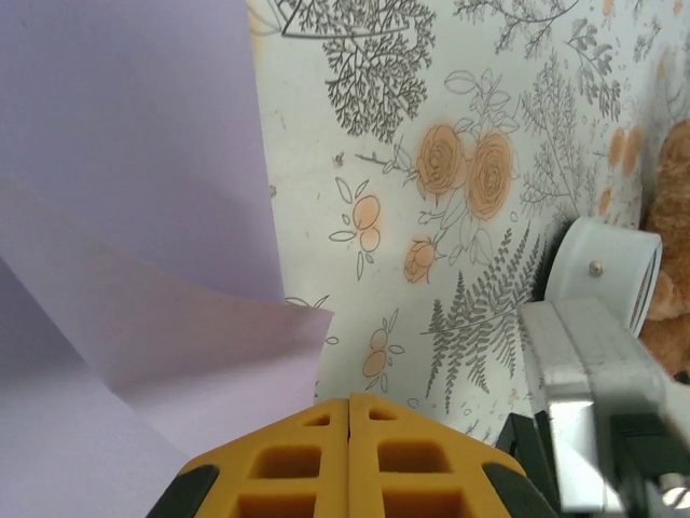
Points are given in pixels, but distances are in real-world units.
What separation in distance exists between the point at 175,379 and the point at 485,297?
0.160 metres

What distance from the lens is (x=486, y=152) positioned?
18.6 centimetres

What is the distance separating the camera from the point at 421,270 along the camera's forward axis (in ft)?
0.565

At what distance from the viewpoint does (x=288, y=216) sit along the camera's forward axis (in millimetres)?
122

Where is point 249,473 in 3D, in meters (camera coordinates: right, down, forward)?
(-0.014, 0.032, 0.063)

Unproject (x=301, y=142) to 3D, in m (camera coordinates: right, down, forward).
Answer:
(-0.011, -0.033, 0.119)

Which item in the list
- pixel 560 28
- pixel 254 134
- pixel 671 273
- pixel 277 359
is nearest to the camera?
pixel 254 134

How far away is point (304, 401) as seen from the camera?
0.144m

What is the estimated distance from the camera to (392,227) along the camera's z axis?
15.4 centimetres

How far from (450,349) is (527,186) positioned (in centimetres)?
9.4

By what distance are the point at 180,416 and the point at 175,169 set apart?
0.209ft

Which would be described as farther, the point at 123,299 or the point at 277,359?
the point at 277,359

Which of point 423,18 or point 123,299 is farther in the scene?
point 423,18

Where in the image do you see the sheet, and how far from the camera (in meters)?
[129,216], 0.093 meters

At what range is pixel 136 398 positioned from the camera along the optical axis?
0.334 ft

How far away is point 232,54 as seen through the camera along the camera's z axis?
100 millimetres

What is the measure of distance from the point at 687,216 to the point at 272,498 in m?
0.421

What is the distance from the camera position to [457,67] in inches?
6.23
